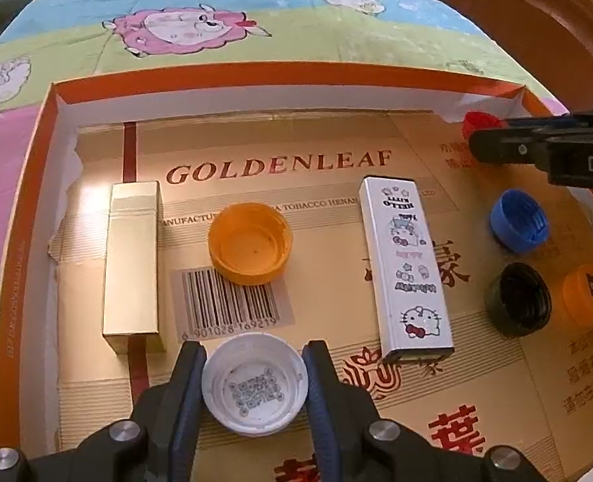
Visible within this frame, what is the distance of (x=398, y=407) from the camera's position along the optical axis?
0.128 metres

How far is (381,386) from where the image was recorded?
0.430ft

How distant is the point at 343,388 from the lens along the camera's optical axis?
9.5cm

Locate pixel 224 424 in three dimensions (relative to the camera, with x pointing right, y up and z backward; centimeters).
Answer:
(-1.9, -5.1, -10.4)

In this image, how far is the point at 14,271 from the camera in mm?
107

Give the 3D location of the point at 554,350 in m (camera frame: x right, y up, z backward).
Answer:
(0.118, -0.048, -0.152)

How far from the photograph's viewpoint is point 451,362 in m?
0.140

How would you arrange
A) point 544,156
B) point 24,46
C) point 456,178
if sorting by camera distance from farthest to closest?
point 24,46 > point 456,178 > point 544,156

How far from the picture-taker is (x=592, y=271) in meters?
0.164

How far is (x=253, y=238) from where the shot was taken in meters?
0.147

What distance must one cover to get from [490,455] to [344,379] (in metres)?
0.069

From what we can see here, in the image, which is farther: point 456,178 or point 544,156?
point 456,178

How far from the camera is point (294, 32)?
29.9 centimetres

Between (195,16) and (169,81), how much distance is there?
166 millimetres

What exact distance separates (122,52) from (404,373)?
0.268 metres

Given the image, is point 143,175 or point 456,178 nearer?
point 143,175

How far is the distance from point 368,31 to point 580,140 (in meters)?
0.256

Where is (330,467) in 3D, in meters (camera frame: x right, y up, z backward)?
(0.008, -0.046, -0.074)

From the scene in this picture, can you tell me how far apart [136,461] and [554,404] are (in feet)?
0.523

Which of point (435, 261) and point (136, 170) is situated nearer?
point (435, 261)

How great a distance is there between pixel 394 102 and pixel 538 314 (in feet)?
0.477

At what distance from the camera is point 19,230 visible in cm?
11.5

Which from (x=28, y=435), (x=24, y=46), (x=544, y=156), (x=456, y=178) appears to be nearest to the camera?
(x=28, y=435)
